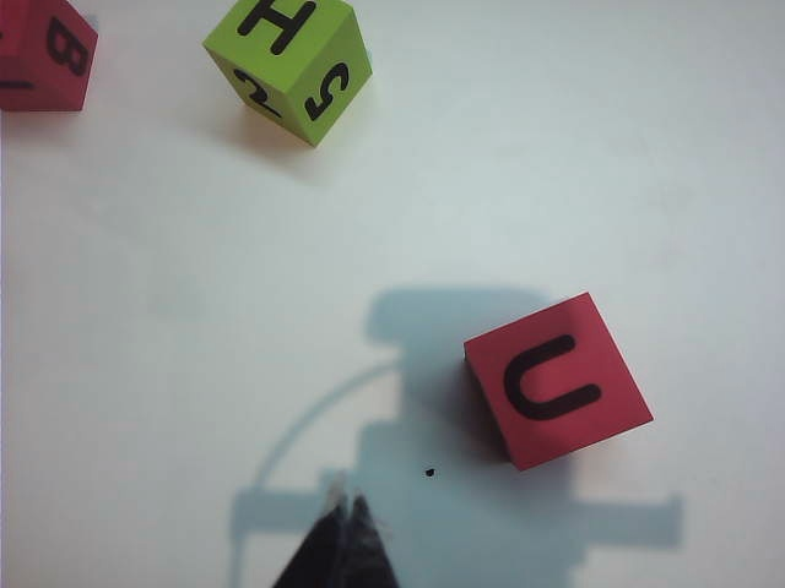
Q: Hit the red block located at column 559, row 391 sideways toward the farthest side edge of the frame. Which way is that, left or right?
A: left
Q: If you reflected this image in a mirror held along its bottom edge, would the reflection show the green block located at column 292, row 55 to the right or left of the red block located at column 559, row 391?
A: left
